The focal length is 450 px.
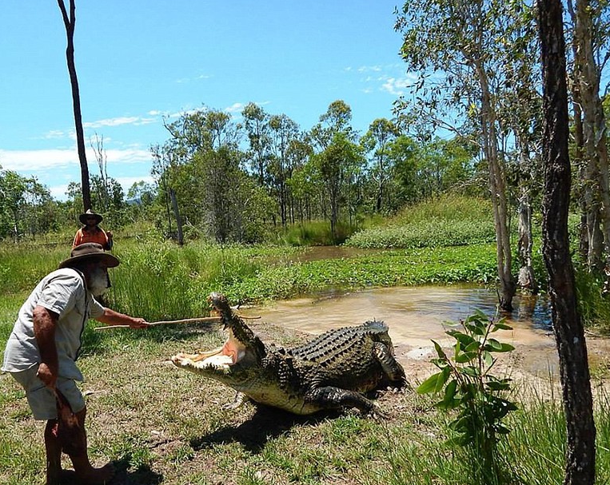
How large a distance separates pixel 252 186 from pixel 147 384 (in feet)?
72.1

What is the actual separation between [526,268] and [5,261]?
39.2 feet

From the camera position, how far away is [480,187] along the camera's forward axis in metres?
8.32

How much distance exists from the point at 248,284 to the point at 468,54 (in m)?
6.80

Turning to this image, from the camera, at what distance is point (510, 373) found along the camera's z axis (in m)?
4.36

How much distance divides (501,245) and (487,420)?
5965 millimetres

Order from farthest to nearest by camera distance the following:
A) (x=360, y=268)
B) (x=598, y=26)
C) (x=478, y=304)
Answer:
(x=360, y=268) → (x=478, y=304) → (x=598, y=26)

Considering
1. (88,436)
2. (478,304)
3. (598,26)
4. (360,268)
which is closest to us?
(88,436)

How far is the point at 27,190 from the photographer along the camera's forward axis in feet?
140

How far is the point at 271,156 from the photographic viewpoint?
38200mm

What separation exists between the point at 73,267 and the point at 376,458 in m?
2.33

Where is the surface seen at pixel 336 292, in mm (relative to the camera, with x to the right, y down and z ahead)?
(751, 1163, 10559)

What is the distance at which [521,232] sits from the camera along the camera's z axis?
8.82 m

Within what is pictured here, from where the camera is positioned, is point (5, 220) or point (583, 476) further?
point (5, 220)

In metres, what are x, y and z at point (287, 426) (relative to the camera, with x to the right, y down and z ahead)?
(-0.14, 1.45, 3.54)

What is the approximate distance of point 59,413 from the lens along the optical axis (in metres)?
2.60

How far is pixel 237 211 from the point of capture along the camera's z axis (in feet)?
84.2

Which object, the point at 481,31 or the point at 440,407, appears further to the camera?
the point at 481,31

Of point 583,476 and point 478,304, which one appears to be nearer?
point 583,476

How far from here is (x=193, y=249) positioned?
12.1 meters

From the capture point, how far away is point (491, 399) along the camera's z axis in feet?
6.62

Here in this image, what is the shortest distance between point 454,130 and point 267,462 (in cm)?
619

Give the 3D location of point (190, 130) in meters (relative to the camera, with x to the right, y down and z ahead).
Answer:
(-7.74, -7.58, 30.57)
